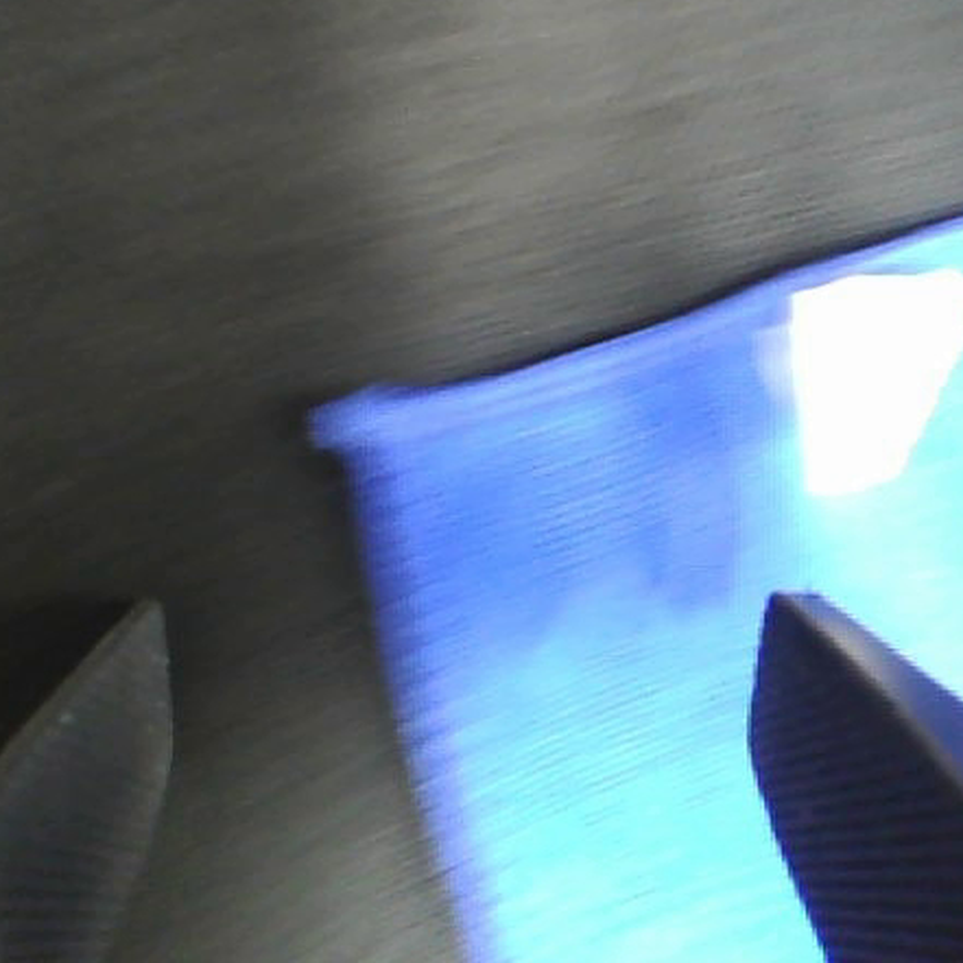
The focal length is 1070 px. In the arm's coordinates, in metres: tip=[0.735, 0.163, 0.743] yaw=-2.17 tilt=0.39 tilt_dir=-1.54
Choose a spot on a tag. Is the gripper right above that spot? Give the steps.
Tag: at (878, 374)
Spot straight below the gripper: (428, 640)
Gap right in the picture ≈ 0.065 m
Gap up in the picture ≈ 0.031 m
Picture right, in the arm's axes = (cos(yaw), sin(yaw)) = (cos(-2.17), sin(-2.17)) = (-0.564, -0.826)
Picture up, in the arm's axes = (-sin(yaw), cos(yaw)) = (0.826, -0.564)
Move = gap right × picture right + gap up × picture up = 0.065 × (-0.564, -0.826) + 0.031 × (0.826, -0.564) = (-0.011, -0.071) m
Goal = tip + move = (0.735, 0.163) + (-0.011, -0.071) = (0.724, 0.092) m
Length of the move = √((-0.011)² + (-0.071)²) = 0.072 m
Lined up (within 0.02 m)? 0.072 ≥ 0.02, so no
